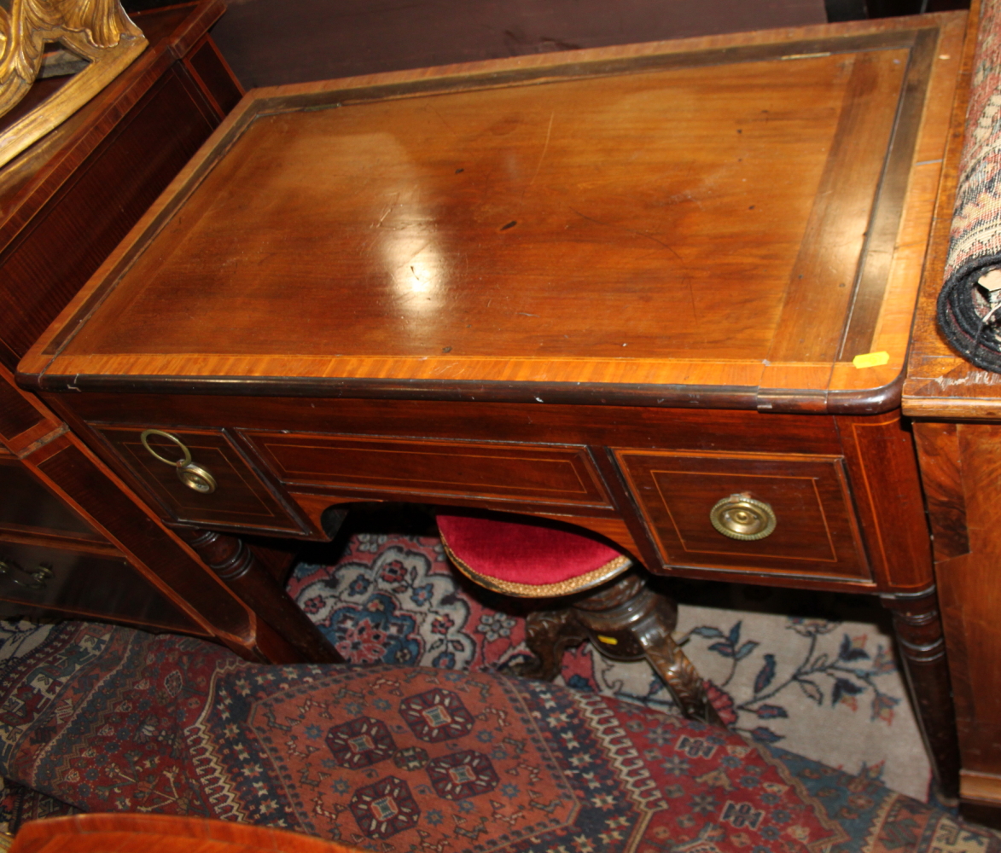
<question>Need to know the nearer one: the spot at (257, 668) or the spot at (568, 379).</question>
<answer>The spot at (568, 379)</answer>
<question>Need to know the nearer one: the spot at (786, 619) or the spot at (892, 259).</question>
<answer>The spot at (892, 259)</answer>
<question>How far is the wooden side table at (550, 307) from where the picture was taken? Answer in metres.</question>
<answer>Around 1.31 m</answer>
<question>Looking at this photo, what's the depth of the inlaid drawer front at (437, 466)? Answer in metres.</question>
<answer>Around 1.39 m</answer>
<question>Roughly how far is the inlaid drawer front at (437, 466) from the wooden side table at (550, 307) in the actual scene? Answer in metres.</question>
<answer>Around 0.20 m</answer>
